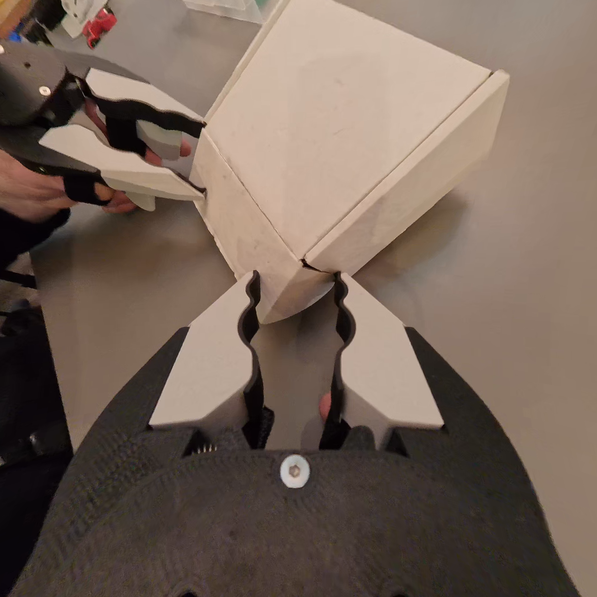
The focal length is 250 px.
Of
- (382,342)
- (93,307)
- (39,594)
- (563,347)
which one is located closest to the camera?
(39,594)

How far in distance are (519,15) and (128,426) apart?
322 millimetres

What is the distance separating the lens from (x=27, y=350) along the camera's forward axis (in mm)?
265

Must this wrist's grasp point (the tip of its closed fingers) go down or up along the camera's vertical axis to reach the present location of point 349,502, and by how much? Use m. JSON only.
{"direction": "down", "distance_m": 0.052}

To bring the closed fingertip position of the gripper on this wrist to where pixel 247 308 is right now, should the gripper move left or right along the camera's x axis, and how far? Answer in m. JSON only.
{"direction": "left", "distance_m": 0.021}

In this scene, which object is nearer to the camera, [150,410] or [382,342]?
[150,410]

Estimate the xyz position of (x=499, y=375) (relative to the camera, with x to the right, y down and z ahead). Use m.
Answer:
(0.102, 0.039, 0.127)

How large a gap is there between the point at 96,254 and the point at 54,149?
14.3cm

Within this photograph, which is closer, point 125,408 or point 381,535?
point 381,535

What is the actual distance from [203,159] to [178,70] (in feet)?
0.806

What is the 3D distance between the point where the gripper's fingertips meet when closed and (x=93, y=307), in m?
0.238

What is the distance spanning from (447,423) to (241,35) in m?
0.425

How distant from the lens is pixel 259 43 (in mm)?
163

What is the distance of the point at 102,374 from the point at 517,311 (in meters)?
0.314

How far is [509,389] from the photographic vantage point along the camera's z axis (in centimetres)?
12.4

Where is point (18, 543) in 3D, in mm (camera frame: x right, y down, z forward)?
(-208, 183, 186)

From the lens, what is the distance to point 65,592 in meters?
0.036

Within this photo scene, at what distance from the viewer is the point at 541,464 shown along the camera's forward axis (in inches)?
4.47

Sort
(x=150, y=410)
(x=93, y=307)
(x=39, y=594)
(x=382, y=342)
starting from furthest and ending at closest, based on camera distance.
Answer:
(x=93, y=307) > (x=382, y=342) > (x=150, y=410) > (x=39, y=594)

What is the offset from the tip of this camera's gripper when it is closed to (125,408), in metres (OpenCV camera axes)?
(-0.045, 0.043, -0.088)

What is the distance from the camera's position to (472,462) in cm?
5.5

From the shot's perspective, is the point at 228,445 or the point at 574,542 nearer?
the point at 228,445

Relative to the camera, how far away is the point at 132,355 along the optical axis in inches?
8.69

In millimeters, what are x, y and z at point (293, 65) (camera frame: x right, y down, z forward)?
(-3, -135, 145)

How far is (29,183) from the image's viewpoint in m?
0.203

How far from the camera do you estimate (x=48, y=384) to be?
250 mm
